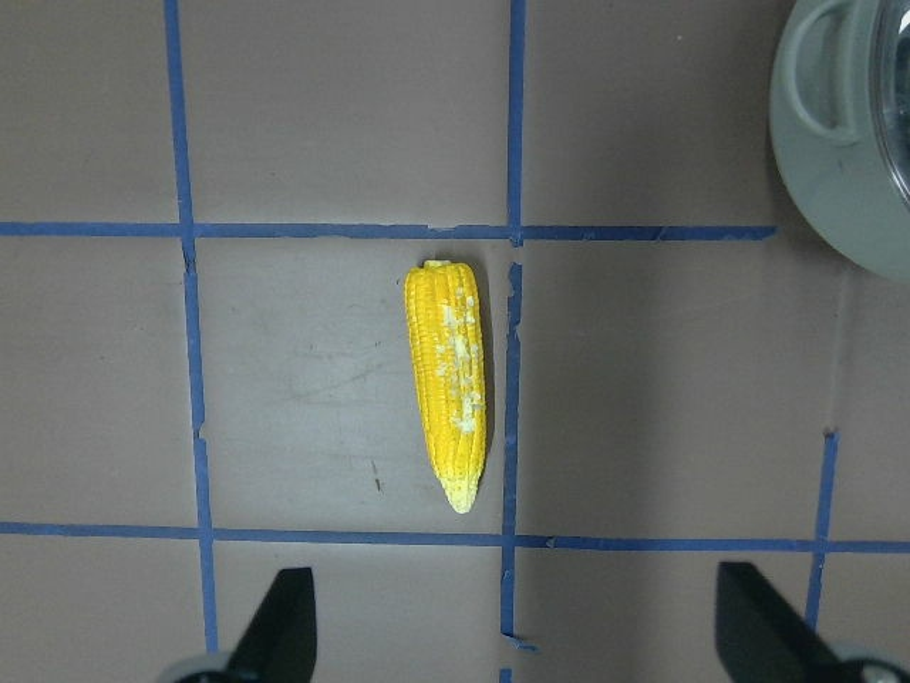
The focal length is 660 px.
In its own frame, the gripper should go toward the corn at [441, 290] by 2.5 centimeters left and 6.2 centimeters up.
Measured from the camera, the corn is 45.2 centimeters away.
